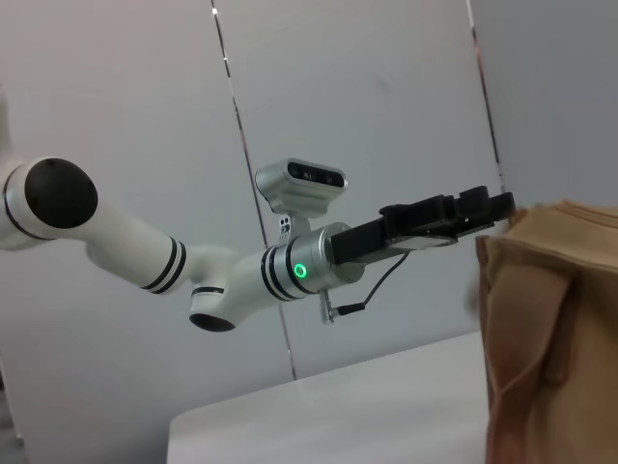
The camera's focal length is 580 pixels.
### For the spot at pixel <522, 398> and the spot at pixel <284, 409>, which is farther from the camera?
The spot at pixel <284, 409>

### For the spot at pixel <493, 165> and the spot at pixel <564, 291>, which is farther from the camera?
The spot at pixel <493, 165>

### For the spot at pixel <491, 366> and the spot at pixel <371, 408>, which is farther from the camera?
The spot at pixel <371, 408>

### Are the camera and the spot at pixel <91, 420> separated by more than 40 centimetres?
Yes

